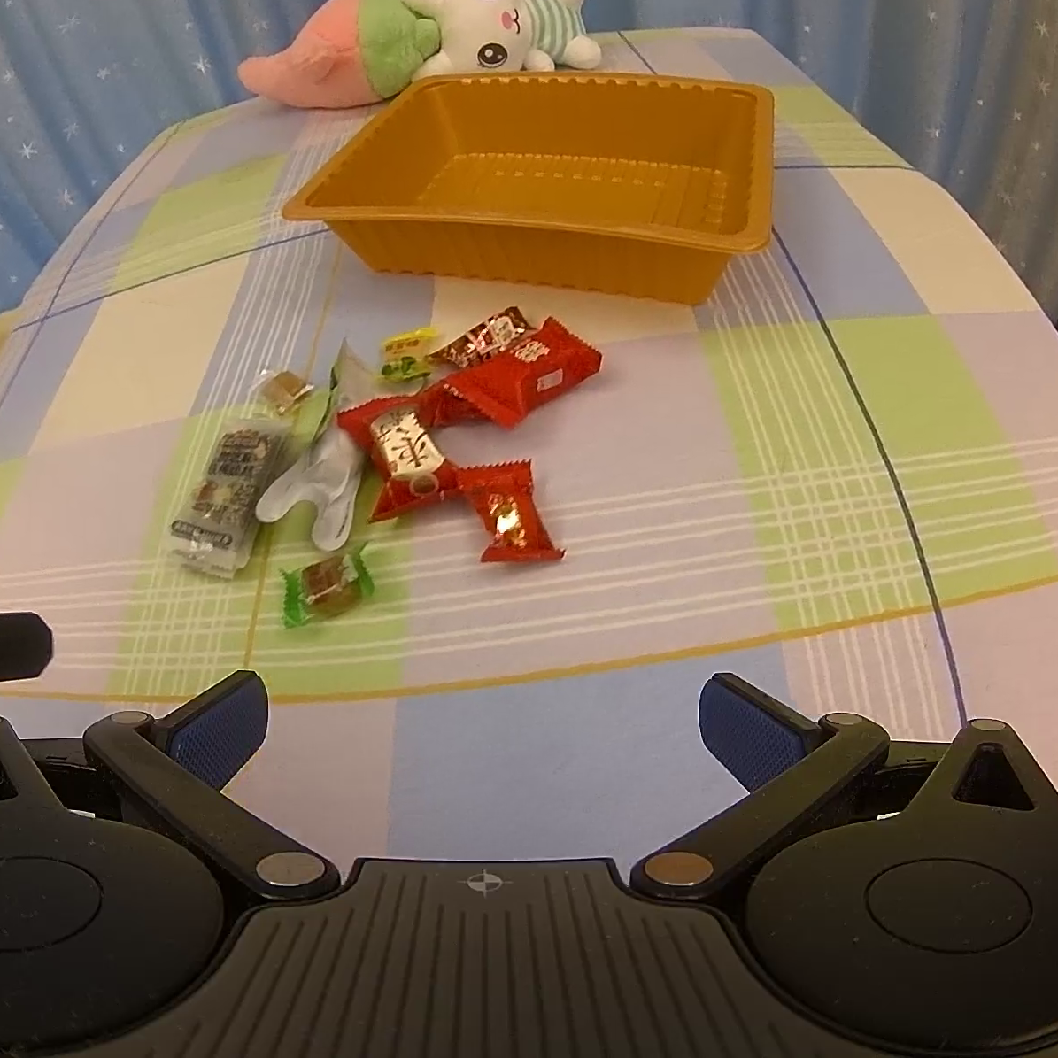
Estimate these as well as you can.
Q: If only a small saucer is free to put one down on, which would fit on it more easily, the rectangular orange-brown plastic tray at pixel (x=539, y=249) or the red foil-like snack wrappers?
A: the red foil-like snack wrappers
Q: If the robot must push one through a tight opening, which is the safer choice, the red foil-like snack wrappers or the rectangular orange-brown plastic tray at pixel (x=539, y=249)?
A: the red foil-like snack wrappers
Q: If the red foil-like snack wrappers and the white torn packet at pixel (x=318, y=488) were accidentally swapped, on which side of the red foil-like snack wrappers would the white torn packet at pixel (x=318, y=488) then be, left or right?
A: right
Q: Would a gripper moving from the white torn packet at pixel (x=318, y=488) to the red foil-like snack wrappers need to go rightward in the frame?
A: yes
